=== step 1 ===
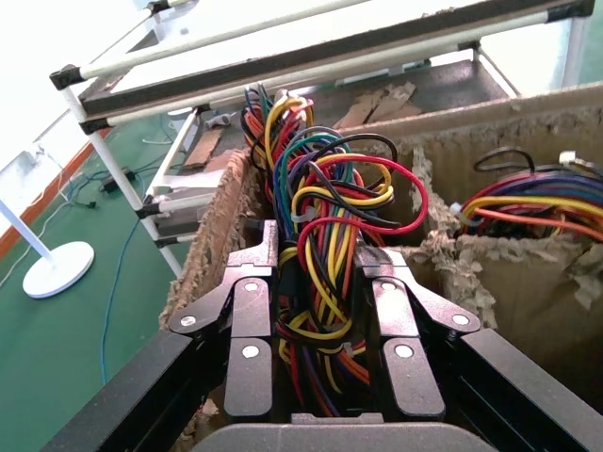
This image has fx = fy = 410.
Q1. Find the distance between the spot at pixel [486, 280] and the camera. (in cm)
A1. I'd say 18 cm.

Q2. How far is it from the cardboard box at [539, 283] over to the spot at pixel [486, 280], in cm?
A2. ~2 cm

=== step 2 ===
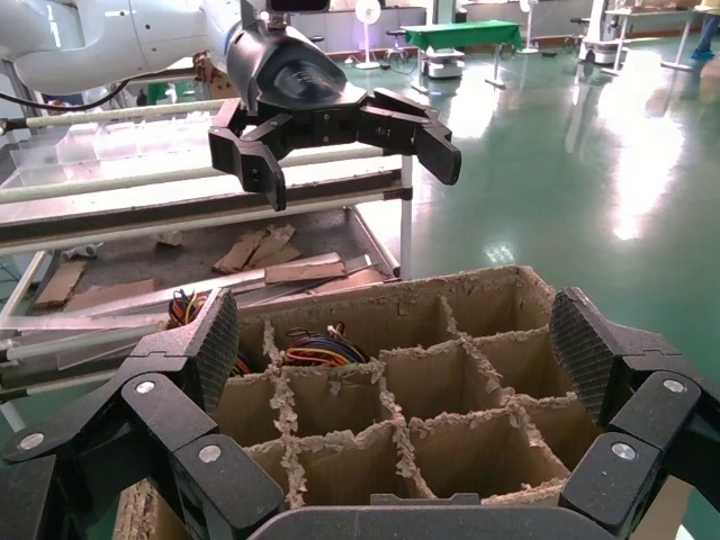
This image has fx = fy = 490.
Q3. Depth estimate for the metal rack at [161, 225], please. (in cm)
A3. Maybe 110 cm.

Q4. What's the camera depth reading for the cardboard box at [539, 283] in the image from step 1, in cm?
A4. Looks like 18 cm.

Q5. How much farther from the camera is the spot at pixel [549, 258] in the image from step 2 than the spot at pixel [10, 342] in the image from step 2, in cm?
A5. About 136 cm.

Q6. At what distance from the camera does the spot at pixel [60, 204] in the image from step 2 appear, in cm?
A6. I'd estimate 110 cm.

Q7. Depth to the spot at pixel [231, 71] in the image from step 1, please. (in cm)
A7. About 88 cm from the camera.

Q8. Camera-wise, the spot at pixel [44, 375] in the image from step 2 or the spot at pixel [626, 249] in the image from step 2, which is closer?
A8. That would be the spot at pixel [44, 375] in the image from step 2.

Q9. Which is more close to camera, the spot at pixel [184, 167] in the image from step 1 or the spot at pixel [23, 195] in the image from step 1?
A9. Pretty sure it's the spot at pixel [184, 167] in the image from step 1.

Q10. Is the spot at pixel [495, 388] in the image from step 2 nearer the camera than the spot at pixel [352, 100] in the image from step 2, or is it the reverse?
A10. The spot at pixel [352, 100] in the image from step 2 is nearer the lens.

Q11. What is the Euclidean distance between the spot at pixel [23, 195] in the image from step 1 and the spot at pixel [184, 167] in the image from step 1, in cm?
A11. Somewhere around 174 cm.

